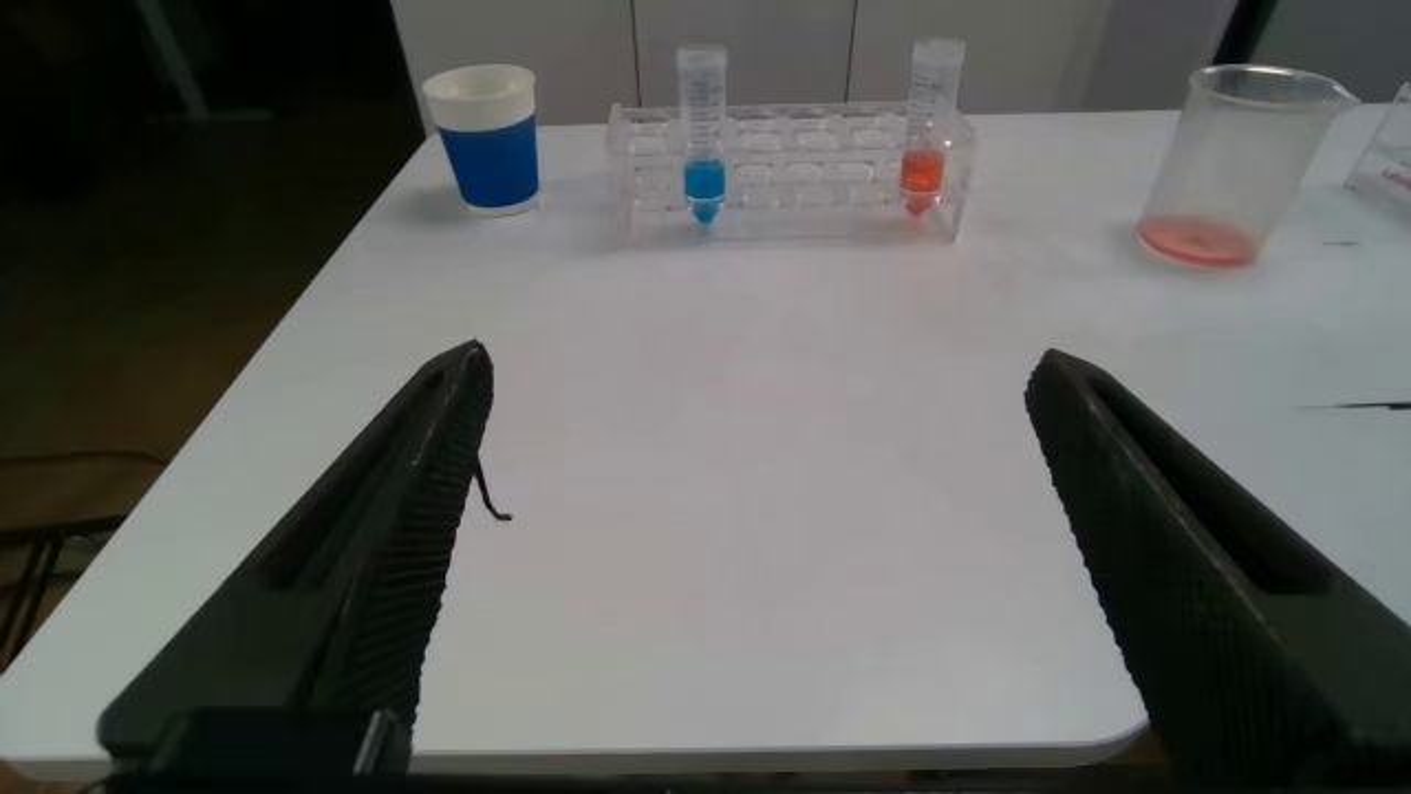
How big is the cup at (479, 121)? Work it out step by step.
Actual size: about 10.9 cm
Edges: (478, 65), (483, 214)
Apparent size = sqrt((483 - 478)^2 + (214 - 65)^2) = 149 px
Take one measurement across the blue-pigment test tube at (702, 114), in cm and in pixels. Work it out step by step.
Actual size: about 11.0 cm
Edges: (702, 47), (702, 223)
Apparent size = 223 - 47 = 176 px
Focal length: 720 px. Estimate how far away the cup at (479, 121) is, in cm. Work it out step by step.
Distance from the camera = focal length * actual size / apparent size = 720 * 10.9 / 149 = 52.7 cm
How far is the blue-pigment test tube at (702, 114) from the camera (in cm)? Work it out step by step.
Distance from the camera = focal length * actual size / apparent size = 720 * 11.0 / 176 = 45.0 cm
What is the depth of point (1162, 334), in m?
0.406
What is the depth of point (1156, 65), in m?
1.200
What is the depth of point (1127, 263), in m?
0.464
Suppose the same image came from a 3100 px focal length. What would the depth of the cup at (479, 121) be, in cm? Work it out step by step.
Distance from the camera = focal length * actual size / apparent size = 3100 * 10.9 / 149 = 226.8 cm
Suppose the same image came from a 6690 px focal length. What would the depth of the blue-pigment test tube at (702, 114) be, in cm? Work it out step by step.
Distance from the camera = focal length * actual size / apparent size = 6690 * 11.0 / 176 = 418.1 cm
